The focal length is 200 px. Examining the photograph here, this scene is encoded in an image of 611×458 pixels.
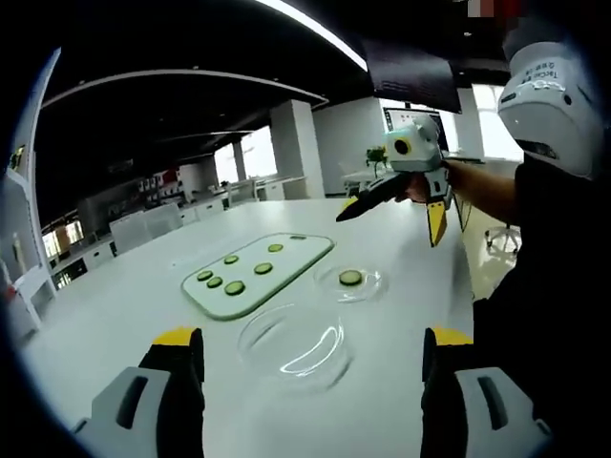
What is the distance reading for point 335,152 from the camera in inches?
195.22

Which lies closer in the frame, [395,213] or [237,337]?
[237,337]

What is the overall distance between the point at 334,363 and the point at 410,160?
0.890 feet

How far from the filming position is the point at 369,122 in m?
4.194

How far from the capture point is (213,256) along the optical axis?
1.525 feet

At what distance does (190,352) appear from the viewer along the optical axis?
67 millimetres

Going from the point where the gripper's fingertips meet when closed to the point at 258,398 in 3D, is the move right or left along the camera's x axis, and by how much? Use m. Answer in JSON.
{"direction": "left", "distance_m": 0.044}

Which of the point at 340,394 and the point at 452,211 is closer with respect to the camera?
the point at 340,394

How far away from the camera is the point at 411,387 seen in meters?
0.112

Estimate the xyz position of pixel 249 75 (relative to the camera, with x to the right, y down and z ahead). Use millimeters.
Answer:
(-1032, -2593, 2474)

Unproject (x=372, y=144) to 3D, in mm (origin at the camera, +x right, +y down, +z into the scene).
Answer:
(1443, -2102, 4342)

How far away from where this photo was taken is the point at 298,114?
409.2 centimetres

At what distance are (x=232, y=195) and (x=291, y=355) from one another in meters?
3.079

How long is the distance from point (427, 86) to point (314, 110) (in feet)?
16.314

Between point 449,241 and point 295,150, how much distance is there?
4.456m

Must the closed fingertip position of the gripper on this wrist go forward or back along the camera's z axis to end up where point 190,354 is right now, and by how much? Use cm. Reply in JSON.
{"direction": "back", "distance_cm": 5.8}

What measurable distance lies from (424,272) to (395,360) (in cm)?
16.2

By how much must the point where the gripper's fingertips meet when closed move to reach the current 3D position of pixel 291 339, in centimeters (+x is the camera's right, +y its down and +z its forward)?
(-1.9, 6.3, 7.0)

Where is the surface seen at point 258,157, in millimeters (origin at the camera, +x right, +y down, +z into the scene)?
(-1606, -2232, 5594)

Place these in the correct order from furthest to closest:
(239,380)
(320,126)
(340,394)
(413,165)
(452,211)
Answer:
(320,126) → (452,211) → (413,165) → (239,380) → (340,394)

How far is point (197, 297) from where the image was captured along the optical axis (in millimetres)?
279

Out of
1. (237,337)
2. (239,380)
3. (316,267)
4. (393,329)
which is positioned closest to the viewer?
(239,380)

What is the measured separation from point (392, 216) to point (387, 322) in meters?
0.415

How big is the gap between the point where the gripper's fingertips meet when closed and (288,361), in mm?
86

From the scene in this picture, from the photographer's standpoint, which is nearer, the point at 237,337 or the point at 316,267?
the point at 237,337

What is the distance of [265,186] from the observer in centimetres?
332.7

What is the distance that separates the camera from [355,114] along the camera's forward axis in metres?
4.303
